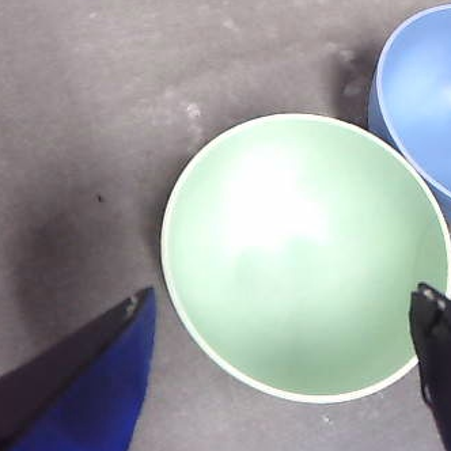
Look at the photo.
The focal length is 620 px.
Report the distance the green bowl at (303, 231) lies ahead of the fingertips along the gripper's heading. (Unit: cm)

22.9 cm

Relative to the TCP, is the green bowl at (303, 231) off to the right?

yes

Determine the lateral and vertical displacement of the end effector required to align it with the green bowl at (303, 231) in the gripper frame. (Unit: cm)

1.2 cm to the right, 9.0 cm down

